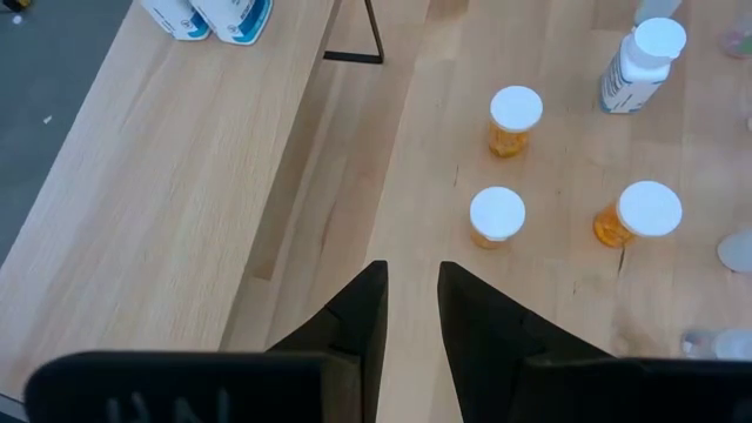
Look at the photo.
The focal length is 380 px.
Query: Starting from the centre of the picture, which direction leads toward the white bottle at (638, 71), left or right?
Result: Right.
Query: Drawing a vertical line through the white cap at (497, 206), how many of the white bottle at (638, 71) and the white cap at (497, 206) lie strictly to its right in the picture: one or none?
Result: One.
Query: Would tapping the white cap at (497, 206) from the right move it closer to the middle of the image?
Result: Yes.
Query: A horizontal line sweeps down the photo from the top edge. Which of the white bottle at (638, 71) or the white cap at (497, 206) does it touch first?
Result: The white bottle.
